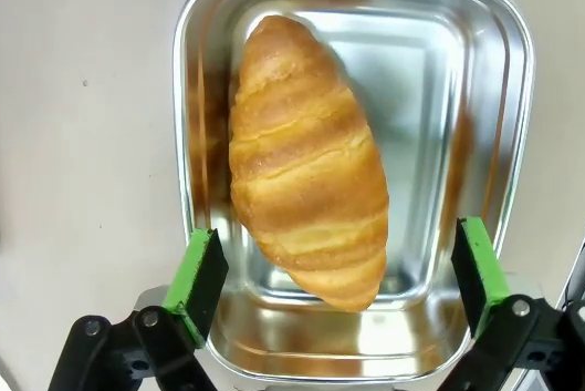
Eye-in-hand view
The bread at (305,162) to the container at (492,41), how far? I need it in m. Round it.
0.09 m.

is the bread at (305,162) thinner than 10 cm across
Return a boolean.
True

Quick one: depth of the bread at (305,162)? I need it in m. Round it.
0.15 m.

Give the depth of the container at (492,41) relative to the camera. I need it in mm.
148 mm.

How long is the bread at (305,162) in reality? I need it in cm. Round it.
12 cm.

